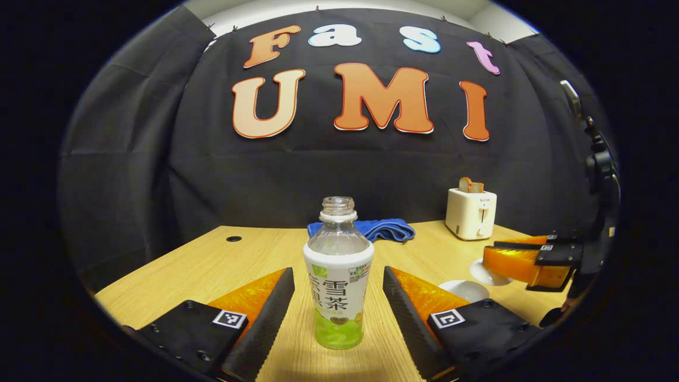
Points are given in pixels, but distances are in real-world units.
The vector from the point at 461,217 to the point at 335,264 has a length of 534 millimeters.
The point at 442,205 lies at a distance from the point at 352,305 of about 666 millimeters.
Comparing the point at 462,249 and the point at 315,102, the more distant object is the point at 315,102.
